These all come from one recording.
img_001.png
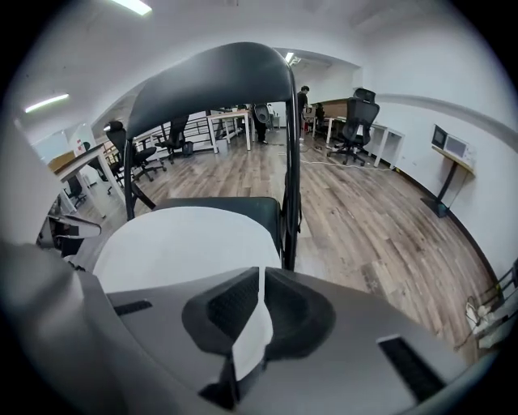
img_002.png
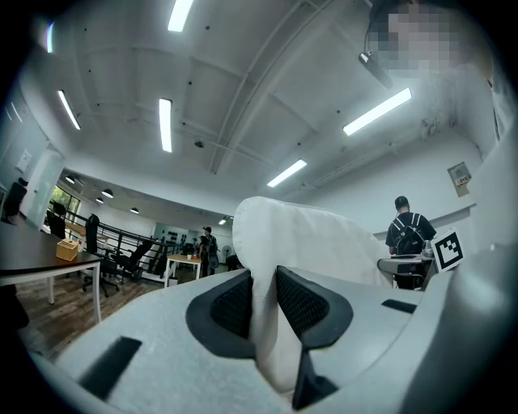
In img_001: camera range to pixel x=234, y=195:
1.0 m
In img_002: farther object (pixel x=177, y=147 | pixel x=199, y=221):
pixel x=199, y=221
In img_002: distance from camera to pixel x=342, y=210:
2.7 m
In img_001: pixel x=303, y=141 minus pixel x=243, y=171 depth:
1.4 m
